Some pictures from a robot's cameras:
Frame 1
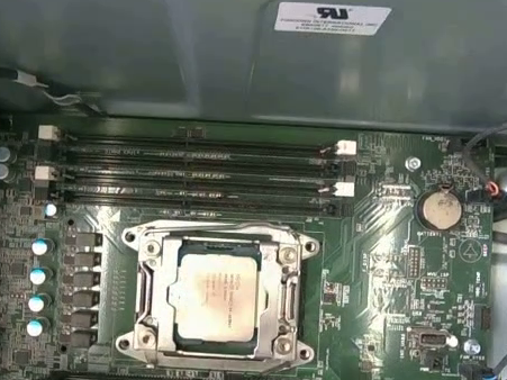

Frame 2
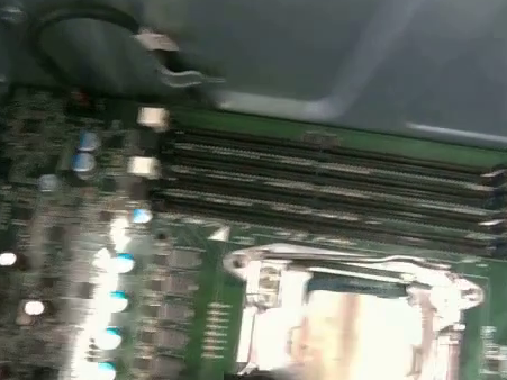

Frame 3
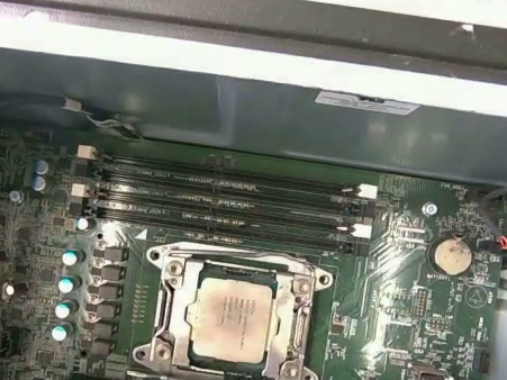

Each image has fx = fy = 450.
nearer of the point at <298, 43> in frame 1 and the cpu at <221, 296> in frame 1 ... point at <298, 43> in frame 1
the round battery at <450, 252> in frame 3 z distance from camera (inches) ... 10
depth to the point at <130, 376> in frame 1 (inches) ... 9
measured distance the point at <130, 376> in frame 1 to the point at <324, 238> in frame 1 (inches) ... 5
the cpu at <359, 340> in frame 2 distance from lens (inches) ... 7
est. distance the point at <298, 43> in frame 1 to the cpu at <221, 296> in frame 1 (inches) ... 5
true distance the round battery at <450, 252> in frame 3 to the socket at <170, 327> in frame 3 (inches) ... 6
